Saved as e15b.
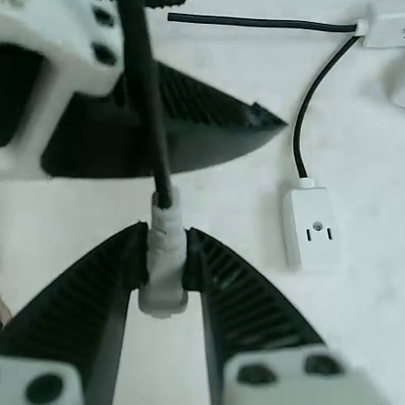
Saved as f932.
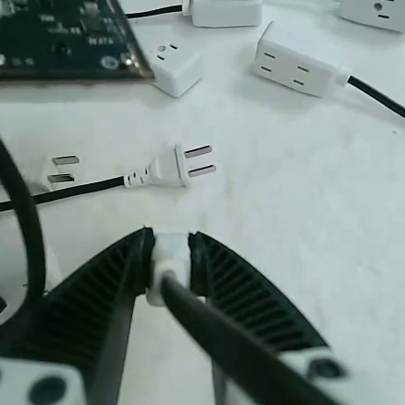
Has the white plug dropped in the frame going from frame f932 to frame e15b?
yes
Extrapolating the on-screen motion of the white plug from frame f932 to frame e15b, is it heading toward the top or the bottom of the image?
the bottom
